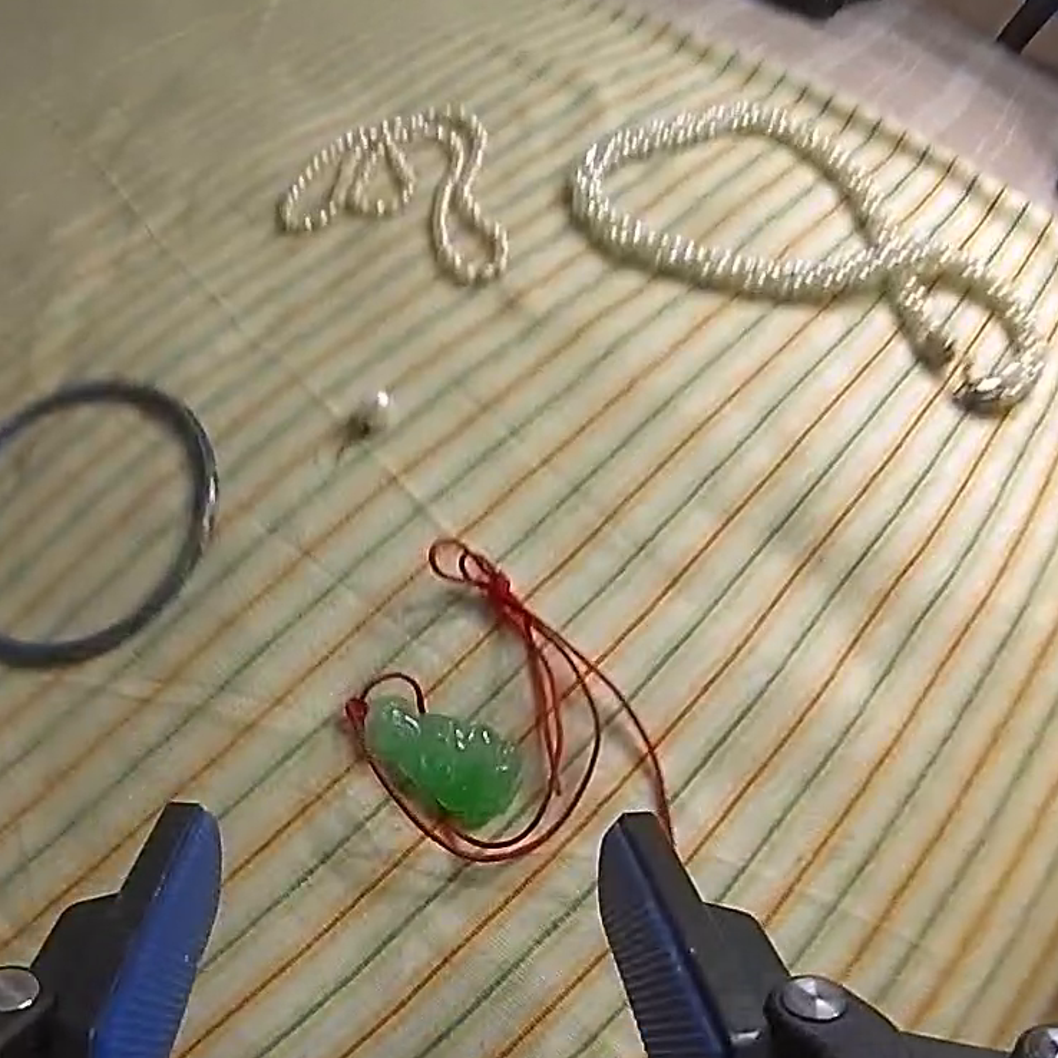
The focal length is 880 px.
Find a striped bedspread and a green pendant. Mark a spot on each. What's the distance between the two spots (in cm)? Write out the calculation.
Striped bedspread: pixel (901, 632), depth ≈ 16.3 cm
Green pendant: pixel (448, 761), depth ≈ 15.6 cm
Difference across the image ≈ 9.8 cm
Depth difference = 16.3 − 15.6 = 0.7 cm
Total distance = √(difference across the image² + depth difference²) = √(9.8² + 0.7²) = 9.8 cm
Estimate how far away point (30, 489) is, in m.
0.192
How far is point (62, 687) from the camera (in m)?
0.170
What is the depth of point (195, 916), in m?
0.097
